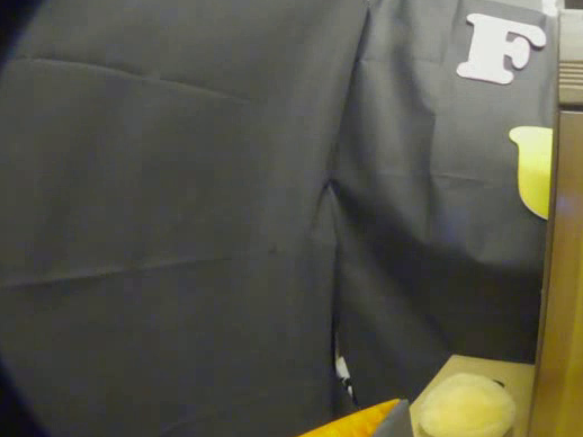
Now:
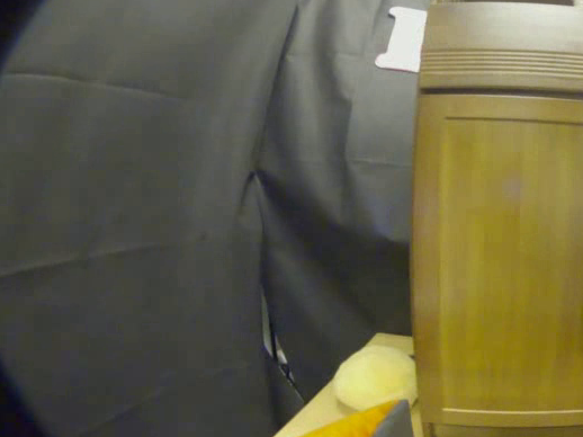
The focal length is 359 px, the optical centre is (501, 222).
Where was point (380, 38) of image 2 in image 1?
[460, 47]
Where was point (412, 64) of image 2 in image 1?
[497, 76]
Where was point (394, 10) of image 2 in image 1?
[472, 18]
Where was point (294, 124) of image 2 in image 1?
[371, 126]
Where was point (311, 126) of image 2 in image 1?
[389, 129]
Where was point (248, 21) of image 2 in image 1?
[321, 22]
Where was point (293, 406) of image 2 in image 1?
hidden
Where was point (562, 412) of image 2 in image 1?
out of view
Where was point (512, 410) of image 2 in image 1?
out of view
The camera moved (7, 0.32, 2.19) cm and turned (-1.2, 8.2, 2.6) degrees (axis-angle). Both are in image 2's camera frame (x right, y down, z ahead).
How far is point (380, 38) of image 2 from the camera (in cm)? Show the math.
Same point in image 1: (460, 47)
Lens distortion: too large to triangulate
Depth by eye ≈ 101.2 cm
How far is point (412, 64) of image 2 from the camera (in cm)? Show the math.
Same point in image 1: (497, 76)
Lens distortion: too large to triangulate
Depth by eye ≈ 103.5 cm
